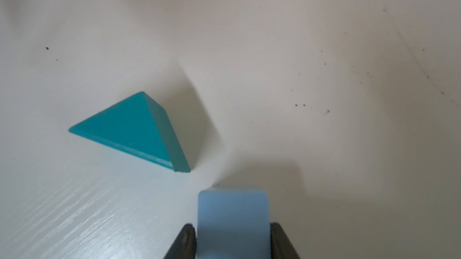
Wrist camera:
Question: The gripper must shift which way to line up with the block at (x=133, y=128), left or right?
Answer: left

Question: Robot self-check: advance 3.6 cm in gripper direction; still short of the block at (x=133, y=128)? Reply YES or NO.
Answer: NO

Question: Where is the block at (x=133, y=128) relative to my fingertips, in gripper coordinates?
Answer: 4.3 cm to the left, 4.0 cm up, 2.2 cm forward

